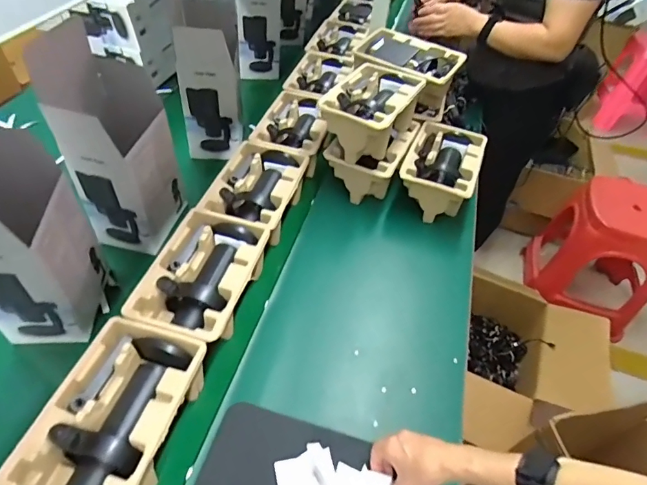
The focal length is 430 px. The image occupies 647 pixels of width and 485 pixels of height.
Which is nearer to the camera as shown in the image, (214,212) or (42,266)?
(42,266)

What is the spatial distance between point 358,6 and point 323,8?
1.169 ft

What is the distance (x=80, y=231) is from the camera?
659 millimetres

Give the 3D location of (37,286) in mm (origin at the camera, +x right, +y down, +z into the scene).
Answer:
(-381, 59, 568)

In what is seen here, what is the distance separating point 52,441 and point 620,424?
3.655ft

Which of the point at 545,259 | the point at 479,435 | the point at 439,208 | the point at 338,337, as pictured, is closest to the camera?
the point at 338,337

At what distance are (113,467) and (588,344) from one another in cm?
138.0

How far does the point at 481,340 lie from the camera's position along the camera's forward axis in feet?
4.945

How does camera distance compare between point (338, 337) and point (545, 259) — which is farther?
point (545, 259)

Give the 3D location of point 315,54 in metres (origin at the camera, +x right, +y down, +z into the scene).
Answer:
(-0.023, -0.526, 1.193)

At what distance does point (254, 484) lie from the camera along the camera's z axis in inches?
21.87

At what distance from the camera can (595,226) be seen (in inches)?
56.99

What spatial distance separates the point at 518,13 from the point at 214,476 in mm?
1164

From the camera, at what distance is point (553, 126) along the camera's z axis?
4.642 feet

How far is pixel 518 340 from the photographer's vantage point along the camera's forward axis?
4.970 feet

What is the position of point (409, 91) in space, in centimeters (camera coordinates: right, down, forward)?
(17.2, -30.1, 84.9)

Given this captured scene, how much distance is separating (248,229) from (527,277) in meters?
1.426

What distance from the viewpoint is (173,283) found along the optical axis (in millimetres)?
652

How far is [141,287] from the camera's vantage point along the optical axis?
63.4cm

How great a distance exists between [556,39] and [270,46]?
733mm

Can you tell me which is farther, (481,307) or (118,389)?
(481,307)

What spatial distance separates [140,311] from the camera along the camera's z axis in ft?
2.038

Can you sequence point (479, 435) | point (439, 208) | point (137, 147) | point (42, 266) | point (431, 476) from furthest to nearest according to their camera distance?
point (479, 435) → point (439, 208) → point (137, 147) → point (42, 266) → point (431, 476)
